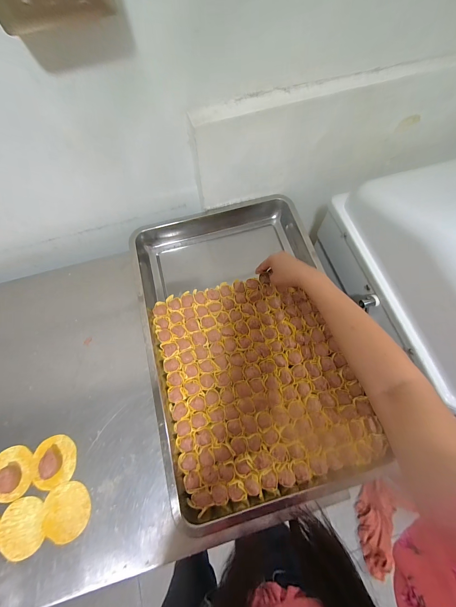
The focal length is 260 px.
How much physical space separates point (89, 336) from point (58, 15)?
483 mm

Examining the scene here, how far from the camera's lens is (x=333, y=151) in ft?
1.846

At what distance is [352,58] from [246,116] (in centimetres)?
21.1

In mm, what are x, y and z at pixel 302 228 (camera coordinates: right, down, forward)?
(167, -169, 584)

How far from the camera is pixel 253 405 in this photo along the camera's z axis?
475 millimetres

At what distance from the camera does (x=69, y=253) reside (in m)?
0.632

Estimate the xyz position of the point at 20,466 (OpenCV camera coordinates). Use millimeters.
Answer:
(-372, 292, 467)

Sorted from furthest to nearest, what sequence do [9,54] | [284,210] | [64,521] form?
[284,210]
[64,521]
[9,54]

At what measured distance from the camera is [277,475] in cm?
43.0

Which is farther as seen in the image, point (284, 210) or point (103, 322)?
point (284, 210)

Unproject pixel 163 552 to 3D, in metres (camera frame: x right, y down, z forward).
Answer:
(-0.103, 0.400, 0.419)

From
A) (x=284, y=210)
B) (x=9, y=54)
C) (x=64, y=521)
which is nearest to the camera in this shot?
(x=9, y=54)

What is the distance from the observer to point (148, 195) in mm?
560

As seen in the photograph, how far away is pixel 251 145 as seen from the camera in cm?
49.3

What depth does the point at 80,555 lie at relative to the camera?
0.427 metres

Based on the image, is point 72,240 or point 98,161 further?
point 72,240

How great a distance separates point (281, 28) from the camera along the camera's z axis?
0.407m

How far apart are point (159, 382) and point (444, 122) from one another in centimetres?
80.8

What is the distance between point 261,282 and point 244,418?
27.1cm

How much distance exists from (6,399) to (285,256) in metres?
0.604

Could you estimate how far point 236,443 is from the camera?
0.448m

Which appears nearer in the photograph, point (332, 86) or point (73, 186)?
point (332, 86)

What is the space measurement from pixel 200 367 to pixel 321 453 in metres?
0.257
